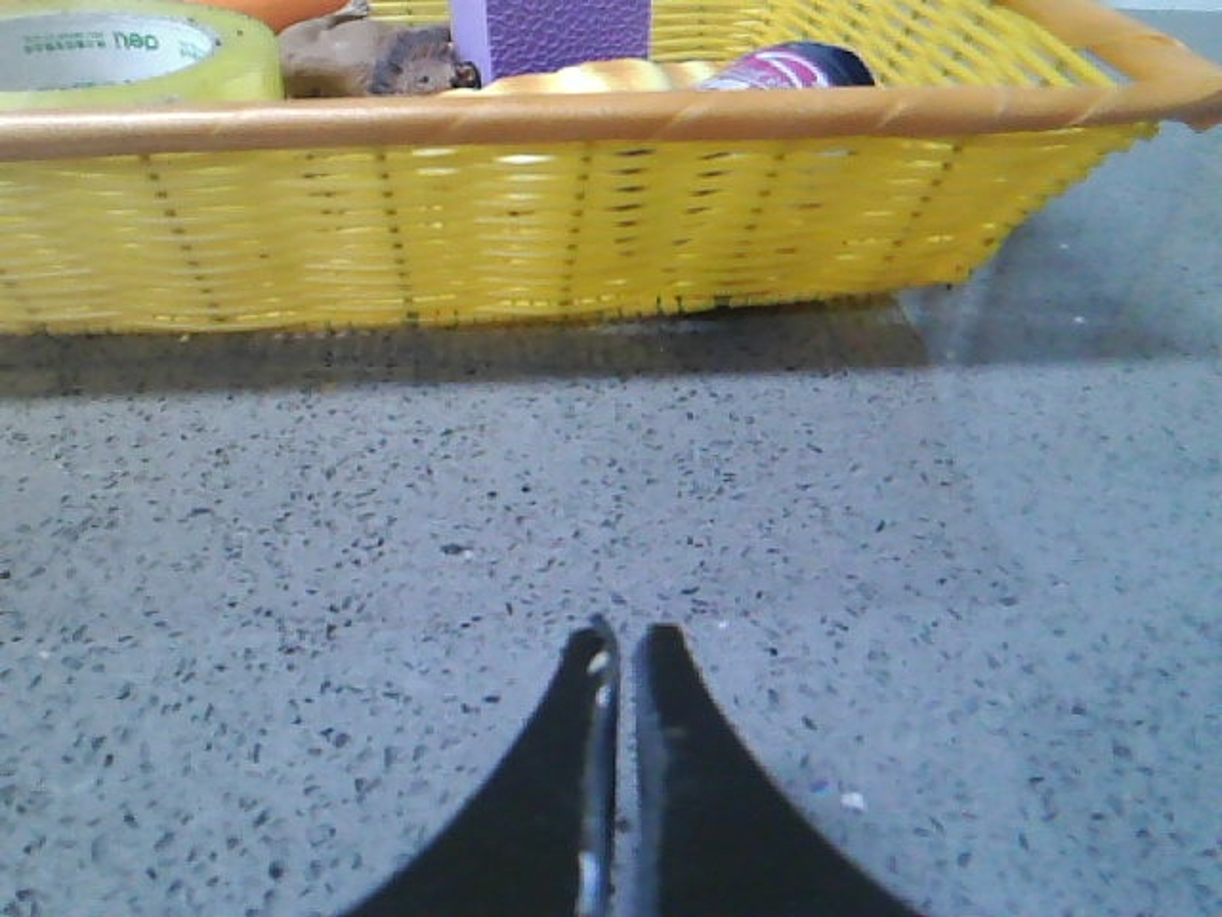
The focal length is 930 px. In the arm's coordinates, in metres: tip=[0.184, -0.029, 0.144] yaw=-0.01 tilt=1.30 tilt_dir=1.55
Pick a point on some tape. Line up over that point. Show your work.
Tape: at (69, 52)
Going straight down, the gripper lands at: (623, 870)
Offset right in the picture ≈ -0.165 m
Offset up in the picture ≈ 0.233 m
Picture right, in the arm's axes = (cos(yaw), sin(yaw)) = (cos(-0.01), sin(-0.01)) = (1.000, -0.010)
Picture up, in the arm's axes = (-sin(yaw), cos(yaw)) = (0.010, 1.000)
Move = offset right * picture right + offset up * picture up = -0.165 * (1.000, -0.010) + 0.233 * (0.010, 1.000) = (-0.163, 0.235) m
New position = tip + move = (0.184, -0.029) + (-0.163, 0.235) = (0.021, 0.206) m
Distance to move = sqrt((-0.163)^2 + 0.235^2) = 0.286 m
Lined up before moving (within 0.02 m)? 0.286 >= 0.02, so no
